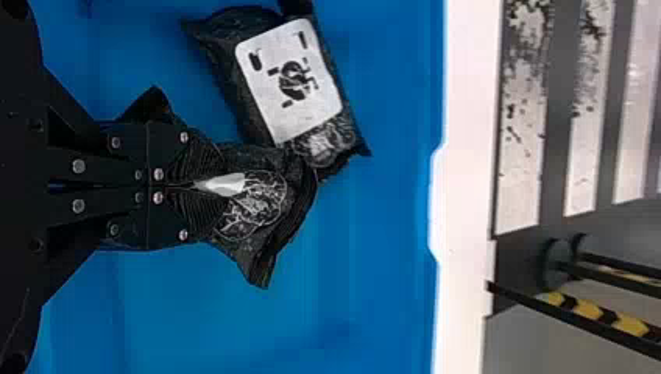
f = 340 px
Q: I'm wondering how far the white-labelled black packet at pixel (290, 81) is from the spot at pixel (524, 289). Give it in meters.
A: 2.20 m.
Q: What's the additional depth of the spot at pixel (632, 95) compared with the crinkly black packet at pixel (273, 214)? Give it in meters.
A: 2.24 m.
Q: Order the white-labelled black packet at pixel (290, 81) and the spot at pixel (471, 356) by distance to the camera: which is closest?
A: The white-labelled black packet at pixel (290, 81).
